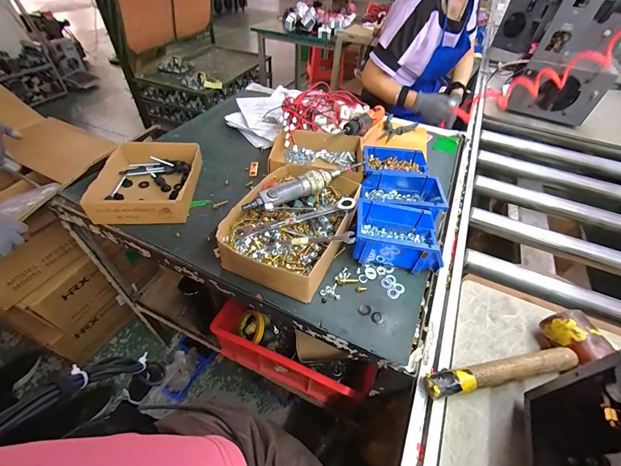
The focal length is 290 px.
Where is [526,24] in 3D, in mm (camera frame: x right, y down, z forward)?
(1072, -1035, 1431)

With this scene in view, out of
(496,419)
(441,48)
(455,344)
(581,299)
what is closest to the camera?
(496,419)

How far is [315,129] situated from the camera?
775 millimetres

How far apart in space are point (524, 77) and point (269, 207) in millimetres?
977

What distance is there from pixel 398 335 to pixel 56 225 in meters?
0.92

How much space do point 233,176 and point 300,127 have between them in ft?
0.72

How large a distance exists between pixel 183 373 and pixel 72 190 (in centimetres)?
65.7

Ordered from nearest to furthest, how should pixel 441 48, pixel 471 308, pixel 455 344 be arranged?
1. pixel 455 344
2. pixel 471 308
3. pixel 441 48

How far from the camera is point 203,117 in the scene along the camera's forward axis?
88.7 centimetres

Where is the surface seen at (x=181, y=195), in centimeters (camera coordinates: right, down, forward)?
(-24.4, -7.2, 54.6)

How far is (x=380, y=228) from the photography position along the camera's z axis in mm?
556

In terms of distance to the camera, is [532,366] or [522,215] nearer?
[532,366]

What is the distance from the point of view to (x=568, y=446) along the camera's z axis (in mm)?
344

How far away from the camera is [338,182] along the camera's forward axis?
1.983ft

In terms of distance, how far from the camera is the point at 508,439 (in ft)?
1.21

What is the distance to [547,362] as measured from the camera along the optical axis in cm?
39.5

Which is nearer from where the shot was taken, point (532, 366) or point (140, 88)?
point (532, 366)

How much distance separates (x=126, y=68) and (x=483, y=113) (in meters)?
1.96

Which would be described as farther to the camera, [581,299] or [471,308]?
[581,299]

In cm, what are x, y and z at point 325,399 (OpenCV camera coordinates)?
(3.7, 41.9, 72.5)

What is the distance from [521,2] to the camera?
1.43 m

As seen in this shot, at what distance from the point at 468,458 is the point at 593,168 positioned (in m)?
1.06

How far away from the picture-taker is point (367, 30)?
158.4 centimetres
